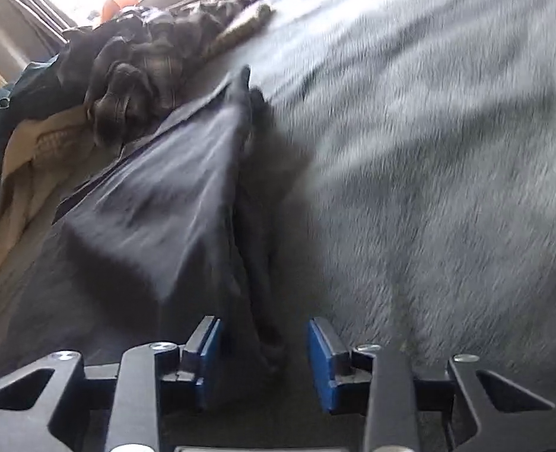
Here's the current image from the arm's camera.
At what distance from the camera does the point at (216, 9) appear?
Answer: Maybe 65.3 centimetres.
Estimate the camera's range to the point at (412, 24).
Answer: 30.3 centimetres.
Between the point at (13, 126) and the point at (260, 371), which is at greater depth?
Answer: It would be the point at (13, 126).
From where this photo was taken, how far away is the point at (406, 328)?
Answer: Approximately 15.1 centimetres.
I wonder if the point at (5, 78) is further away from the camera than the point at (303, 191). Write 1 for yes and 0 for no.
Answer: 1
dist the point at (5, 78) to the point at (406, 328)?
Answer: Looks like 245.4 centimetres.
